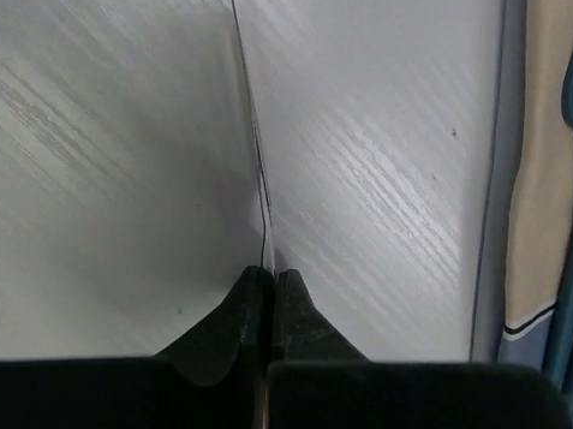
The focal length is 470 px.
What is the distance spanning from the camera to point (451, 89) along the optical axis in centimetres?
13.9

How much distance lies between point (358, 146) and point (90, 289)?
0.297 feet

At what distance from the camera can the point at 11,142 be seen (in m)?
0.124

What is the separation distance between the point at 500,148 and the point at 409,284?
5.2 centimetres

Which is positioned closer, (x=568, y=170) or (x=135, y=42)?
(x=135, y=42)

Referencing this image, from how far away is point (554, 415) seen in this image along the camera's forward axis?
3.1cm

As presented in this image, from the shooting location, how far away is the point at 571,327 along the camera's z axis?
0.169 m

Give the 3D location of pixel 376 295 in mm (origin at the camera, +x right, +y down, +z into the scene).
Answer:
(30, 27, 158)

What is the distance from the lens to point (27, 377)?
0.033 metres

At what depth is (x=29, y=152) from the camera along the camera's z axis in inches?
4.94

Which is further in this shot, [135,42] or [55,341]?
[55,341]

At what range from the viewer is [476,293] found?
0.540ft

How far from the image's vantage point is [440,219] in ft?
0.500

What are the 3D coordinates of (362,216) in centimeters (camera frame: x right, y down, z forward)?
(2.4, 0.1, 14.7)

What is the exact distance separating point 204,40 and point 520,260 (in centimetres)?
11.5

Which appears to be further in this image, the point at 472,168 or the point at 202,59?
the point at 472,168

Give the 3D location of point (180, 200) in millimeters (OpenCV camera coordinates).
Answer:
(-30, -4, 136)

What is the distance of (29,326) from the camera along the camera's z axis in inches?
5.56

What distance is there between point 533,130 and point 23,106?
141 millimetres

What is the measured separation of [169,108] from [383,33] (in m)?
0.062
